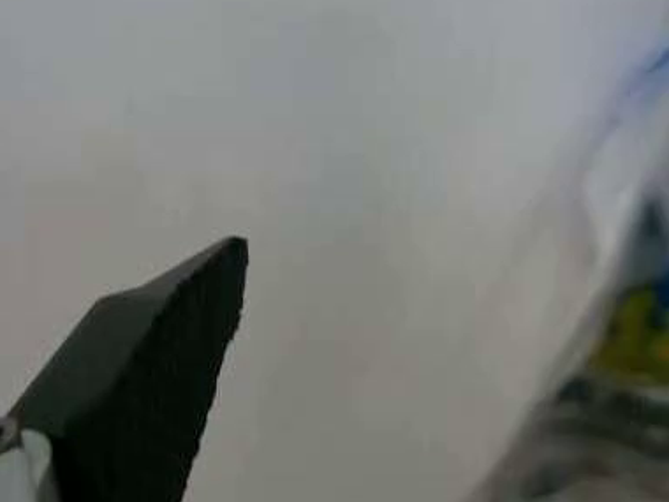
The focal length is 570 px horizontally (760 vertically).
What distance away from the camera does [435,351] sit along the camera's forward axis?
49.3 cm

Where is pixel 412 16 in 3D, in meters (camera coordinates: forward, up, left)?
(0.439, 0.135, -0.061)

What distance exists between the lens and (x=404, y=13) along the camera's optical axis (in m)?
0.439

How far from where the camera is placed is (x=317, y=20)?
448 millimetres

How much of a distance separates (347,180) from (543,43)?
0.175 m

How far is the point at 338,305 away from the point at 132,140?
0.194 metres

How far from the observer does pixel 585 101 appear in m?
0.434

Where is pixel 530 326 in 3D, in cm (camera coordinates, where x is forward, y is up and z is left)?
(47.8, -4.9, -17.0)

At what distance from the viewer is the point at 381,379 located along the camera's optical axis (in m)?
0.505

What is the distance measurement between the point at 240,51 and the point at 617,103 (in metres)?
0.299

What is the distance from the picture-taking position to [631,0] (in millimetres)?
415

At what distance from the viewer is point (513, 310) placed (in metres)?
0.477

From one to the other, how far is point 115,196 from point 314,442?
231mm

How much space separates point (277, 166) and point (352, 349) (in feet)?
0.439

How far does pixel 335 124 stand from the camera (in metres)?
0.463

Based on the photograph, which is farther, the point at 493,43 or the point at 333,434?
the point at 333,434

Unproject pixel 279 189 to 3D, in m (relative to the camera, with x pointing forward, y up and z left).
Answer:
(0.480, 0.038, 0.044)

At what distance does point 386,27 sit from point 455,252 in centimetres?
14.7

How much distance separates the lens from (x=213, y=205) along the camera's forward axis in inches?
19.26
